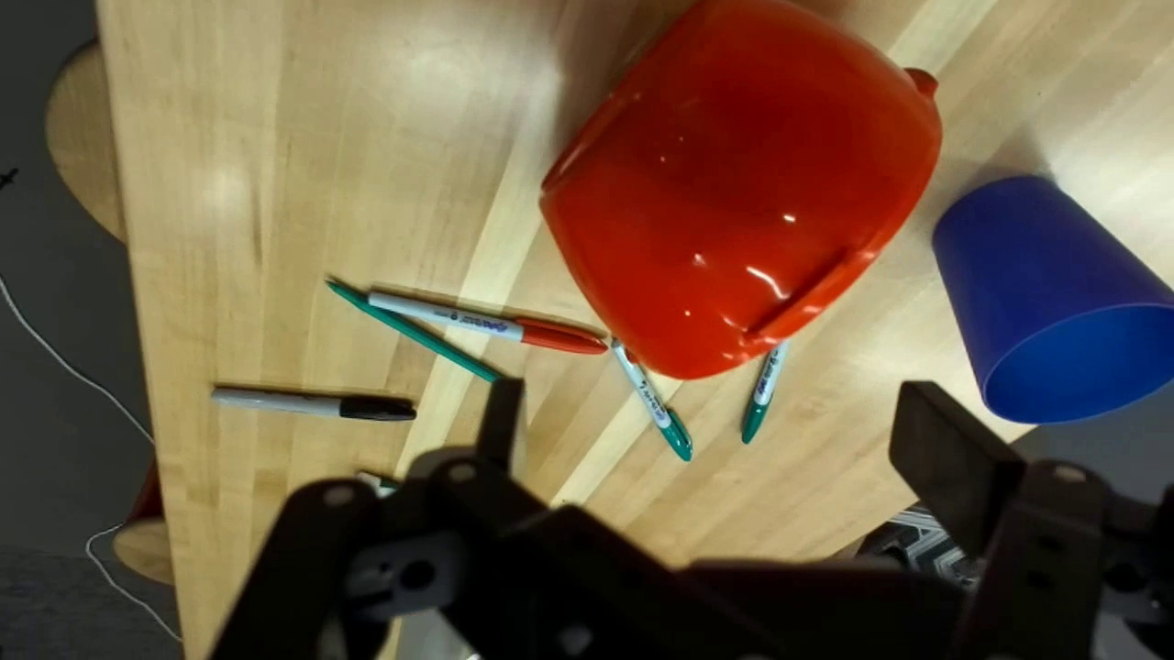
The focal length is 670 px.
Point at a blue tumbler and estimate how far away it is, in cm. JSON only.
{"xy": [1028, 283], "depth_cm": 27.9}
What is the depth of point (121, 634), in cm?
361.6
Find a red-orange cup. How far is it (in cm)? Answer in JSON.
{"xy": [743, 193], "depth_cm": 19.6}
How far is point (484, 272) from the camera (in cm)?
37.5
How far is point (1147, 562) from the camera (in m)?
0.110
